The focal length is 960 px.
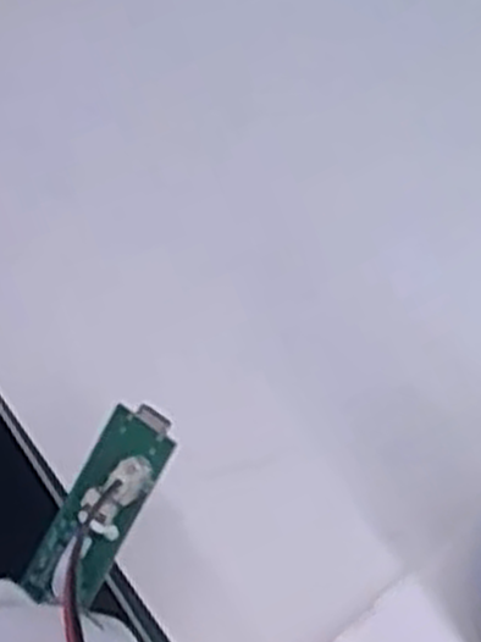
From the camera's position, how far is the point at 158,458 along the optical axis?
0.227 m

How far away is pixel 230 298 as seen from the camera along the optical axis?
2.163 ft

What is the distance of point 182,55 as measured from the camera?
25.28 inches

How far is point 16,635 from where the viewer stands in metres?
0.174
